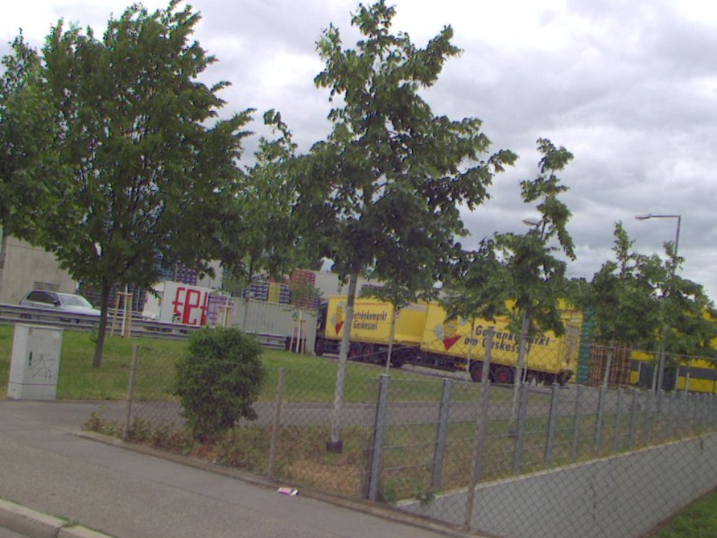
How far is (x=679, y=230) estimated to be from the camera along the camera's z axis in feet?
110

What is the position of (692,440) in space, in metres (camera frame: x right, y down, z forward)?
(8.67, 4.26, 20.24)

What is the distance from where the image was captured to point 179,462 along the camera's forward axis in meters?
7.66

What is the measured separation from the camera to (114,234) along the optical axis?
18.1 metres

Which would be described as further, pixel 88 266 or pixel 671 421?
pixel 88 266

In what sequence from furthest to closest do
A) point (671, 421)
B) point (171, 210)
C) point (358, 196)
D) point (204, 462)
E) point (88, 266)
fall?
point (88, 266)
point (671, 421)
point (171, 210)
point (358, 196)
point (204, 462)

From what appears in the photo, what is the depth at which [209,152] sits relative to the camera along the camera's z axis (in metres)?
19.5

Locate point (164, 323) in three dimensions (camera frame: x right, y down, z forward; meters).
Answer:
(-10.49, 2.84, 42.95)

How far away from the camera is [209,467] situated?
7.55 m

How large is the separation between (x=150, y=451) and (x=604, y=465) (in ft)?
26.0

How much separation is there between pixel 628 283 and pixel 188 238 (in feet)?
35.6

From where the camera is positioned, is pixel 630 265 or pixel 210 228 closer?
pixel 210 228

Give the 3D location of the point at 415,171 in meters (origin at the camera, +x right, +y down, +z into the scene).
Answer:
(0.62, -1.00, 8.67)

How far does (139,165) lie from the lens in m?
18.0

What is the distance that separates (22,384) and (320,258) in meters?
5.43

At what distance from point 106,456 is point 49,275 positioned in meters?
42.4

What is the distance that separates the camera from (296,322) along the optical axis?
39943 millimetres

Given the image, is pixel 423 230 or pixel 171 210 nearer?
pixel 423 230

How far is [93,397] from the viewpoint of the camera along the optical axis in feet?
41.7

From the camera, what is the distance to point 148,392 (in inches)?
598

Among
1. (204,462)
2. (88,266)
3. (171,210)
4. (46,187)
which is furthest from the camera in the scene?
(88,266)

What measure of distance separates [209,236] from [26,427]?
9831mm

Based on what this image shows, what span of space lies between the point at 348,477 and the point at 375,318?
123ft
